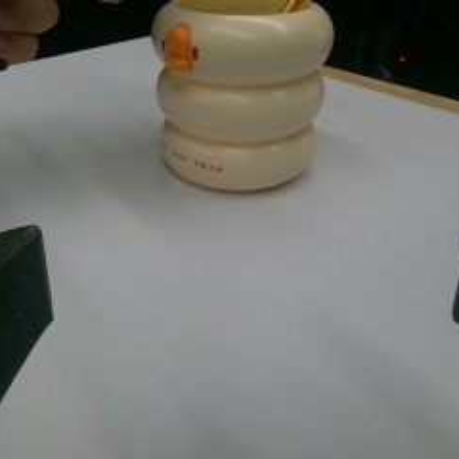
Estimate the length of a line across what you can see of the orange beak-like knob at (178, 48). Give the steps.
Real size ≈ 2.2 cm
Edges: (171, 28), (186, 72)
Size in pixels = √((186 − 171)² + (72 − 28)²) = 46 px
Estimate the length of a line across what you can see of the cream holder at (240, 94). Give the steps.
Real size ≈ 9.6 cm
Edges: (157, 95), (324, 95)
Size in pixels = 324 − 157 = 167 px
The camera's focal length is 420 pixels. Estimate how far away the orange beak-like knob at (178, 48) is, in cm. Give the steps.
Depth = focal length × real size / size in pixels = 420 × 2.2 / 46 = 20.1 cm
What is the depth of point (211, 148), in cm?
23.5
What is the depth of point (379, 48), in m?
1.741
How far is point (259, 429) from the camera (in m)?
0.140
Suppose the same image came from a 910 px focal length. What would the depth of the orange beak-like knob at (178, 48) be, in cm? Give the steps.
Depth = focal length × real size / size in pixels = 910 × 2.2 / 46 = 43.5 cm
